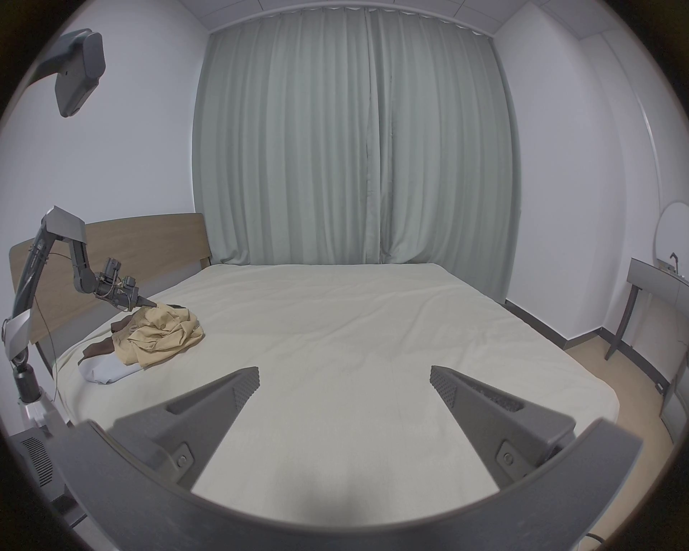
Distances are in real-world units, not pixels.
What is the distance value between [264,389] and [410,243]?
135.2 centimetres

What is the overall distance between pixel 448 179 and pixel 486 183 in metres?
0.370

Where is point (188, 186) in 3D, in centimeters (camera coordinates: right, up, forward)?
(-131.3, 75.6, 119.0)

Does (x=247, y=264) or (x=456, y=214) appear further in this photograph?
(x=247, y=264)

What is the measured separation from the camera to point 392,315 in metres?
0.690

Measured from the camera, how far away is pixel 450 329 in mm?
577

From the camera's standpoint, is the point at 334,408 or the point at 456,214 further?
the point at 456,214

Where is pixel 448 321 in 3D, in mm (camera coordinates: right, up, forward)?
(390, -170, 628)

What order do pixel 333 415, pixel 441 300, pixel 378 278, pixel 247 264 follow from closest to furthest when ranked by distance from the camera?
1. pixel 333 415
2. pixel 441 300
3. pixel 378 278
4. pixel 247 264

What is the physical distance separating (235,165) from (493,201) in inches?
84.07

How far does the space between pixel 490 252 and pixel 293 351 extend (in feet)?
5.599

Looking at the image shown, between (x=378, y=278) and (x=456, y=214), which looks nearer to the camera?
(x=378, y=278)

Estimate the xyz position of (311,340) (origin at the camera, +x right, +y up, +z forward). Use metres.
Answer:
(-0.097, -0.196, 0.546)

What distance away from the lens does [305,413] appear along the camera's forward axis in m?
0.317

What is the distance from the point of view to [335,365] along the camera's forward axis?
448mm

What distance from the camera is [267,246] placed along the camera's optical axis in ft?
4.873

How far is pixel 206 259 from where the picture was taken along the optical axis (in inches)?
55.72

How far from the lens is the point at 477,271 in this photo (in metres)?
1.415

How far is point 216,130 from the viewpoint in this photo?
110.4cm

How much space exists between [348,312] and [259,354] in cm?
36.7

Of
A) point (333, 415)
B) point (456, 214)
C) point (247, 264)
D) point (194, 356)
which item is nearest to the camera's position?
point (333, 415)

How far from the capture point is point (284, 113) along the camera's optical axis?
112.4 centimetres

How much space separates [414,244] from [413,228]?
0.395ft
